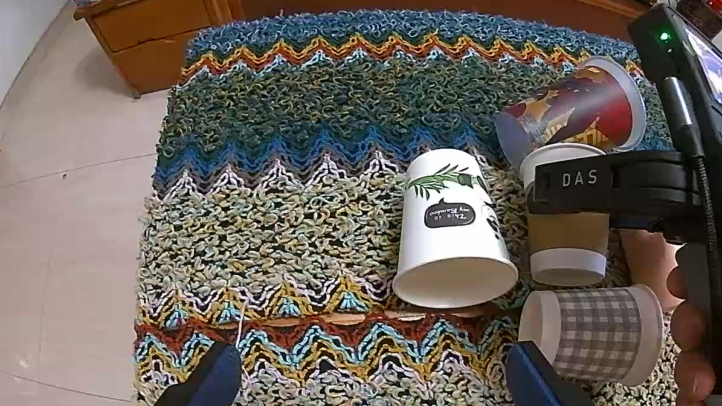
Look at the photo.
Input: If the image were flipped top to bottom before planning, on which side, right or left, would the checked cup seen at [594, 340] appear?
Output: right
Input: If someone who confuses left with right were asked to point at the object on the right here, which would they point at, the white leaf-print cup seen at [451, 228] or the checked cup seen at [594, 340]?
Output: the white leaf-print cup
